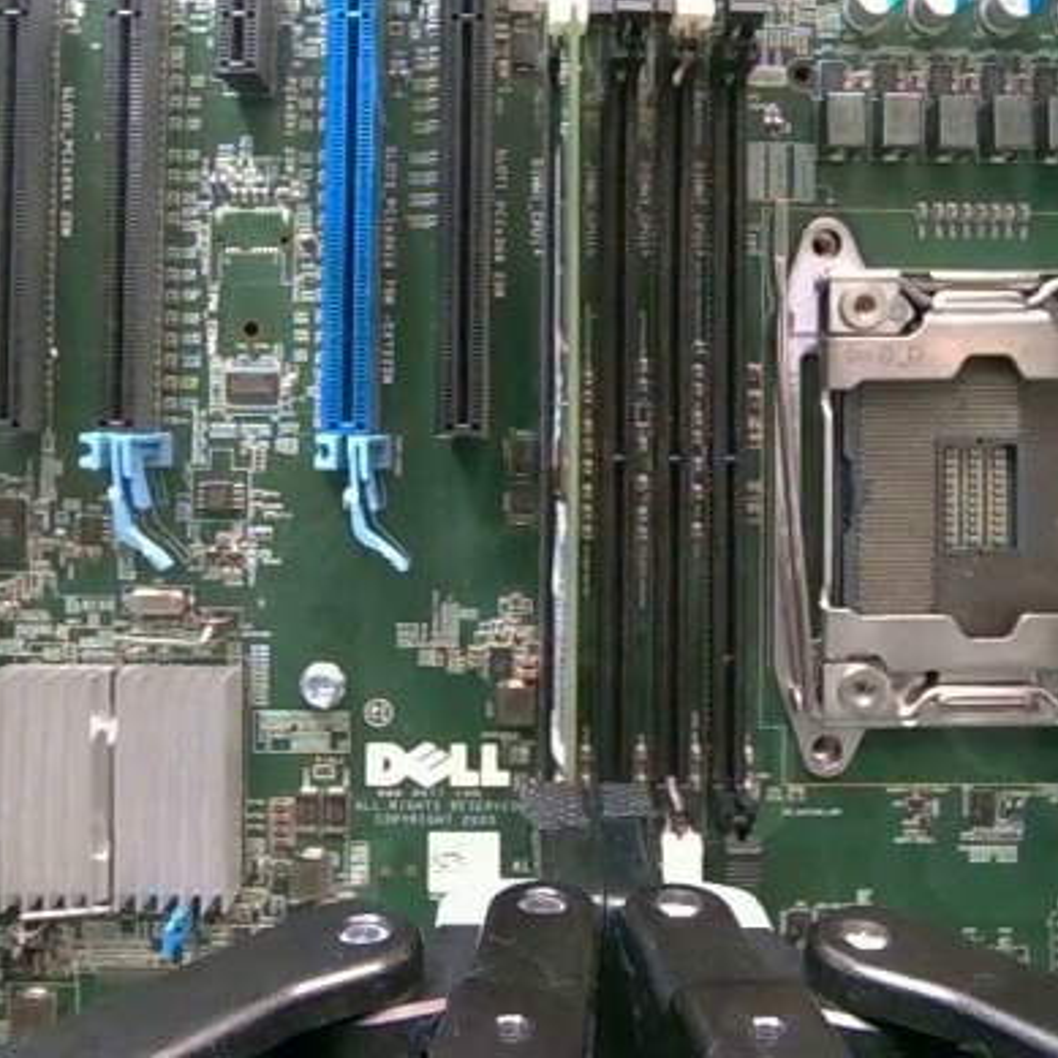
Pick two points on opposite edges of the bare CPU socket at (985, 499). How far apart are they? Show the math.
Real size ≈ 8.4 cm
Opposite edges: (985, 273), (985, 724)
Apparent size = 724 - 273 = 451 px
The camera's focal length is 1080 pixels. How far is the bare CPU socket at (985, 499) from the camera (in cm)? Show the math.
Depth = focal length × real size / apparent size = 1080 × 8.4 / 451 = 20.1 cm
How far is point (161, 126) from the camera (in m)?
0.200
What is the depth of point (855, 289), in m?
0.197
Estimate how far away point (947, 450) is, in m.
0.200
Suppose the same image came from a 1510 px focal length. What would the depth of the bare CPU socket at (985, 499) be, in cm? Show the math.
Depth = focal length × real size / apparent size = 1510 × 8.4 / 451 = 28.1 cm
